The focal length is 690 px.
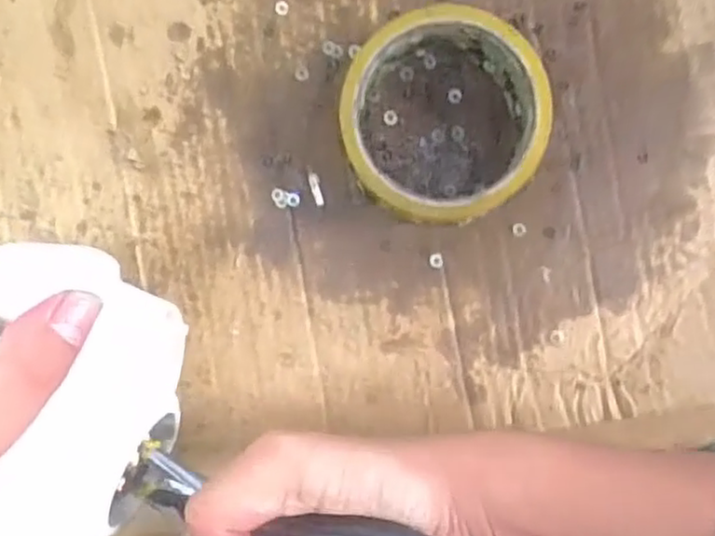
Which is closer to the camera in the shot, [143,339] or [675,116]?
[143,339]

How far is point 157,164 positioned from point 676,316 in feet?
0.882

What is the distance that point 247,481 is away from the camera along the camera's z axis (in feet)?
0.782

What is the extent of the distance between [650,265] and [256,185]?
0.200 m

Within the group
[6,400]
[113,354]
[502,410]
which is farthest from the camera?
[502,410]

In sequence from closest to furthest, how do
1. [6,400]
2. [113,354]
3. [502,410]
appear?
[6,400], [113,354], [502,410]

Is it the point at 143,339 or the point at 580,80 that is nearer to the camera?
the point at 143,339

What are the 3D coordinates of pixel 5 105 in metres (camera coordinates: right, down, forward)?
(-0.175, -0.081, 0.342)

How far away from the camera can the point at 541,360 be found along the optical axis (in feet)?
1.137

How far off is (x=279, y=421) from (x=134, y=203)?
0.430ft

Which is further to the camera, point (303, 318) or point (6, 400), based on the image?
point (303, 318)

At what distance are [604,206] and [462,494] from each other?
0.565 ft

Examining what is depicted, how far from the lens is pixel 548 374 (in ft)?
1.135

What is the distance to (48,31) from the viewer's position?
0.339m

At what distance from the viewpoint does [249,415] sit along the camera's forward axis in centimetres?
34.8

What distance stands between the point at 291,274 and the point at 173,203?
69 mm

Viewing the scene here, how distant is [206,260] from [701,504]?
0.236m

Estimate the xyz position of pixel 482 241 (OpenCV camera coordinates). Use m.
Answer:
(0.062, -0.013, 0.348)

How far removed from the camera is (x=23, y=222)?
1.130 ft

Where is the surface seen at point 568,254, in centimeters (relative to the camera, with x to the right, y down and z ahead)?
(10.5, -0.7, 34.7)

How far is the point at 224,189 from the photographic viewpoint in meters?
0.345

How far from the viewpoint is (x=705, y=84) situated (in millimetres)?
345

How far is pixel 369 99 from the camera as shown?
1.137 feet
